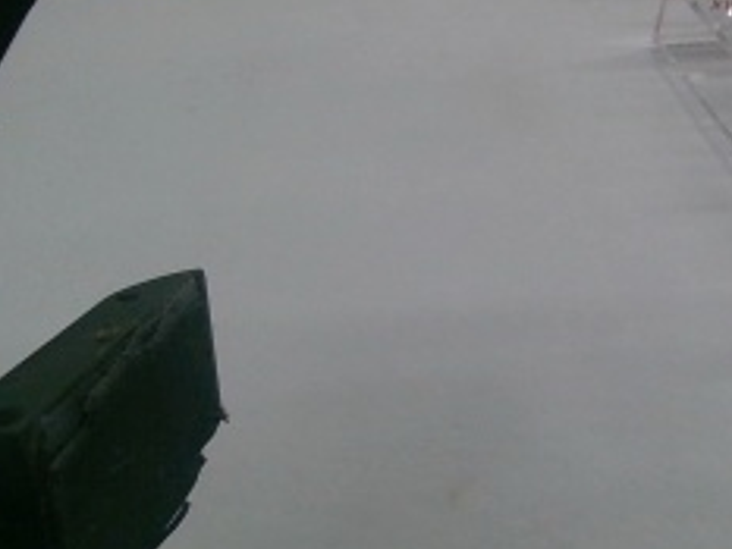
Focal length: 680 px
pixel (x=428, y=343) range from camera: 0.185m
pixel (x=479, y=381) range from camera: 0.175m
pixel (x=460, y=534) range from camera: 0.147m
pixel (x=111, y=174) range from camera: 0.244m
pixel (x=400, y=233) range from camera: 0.214m
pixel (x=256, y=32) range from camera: 0.309m
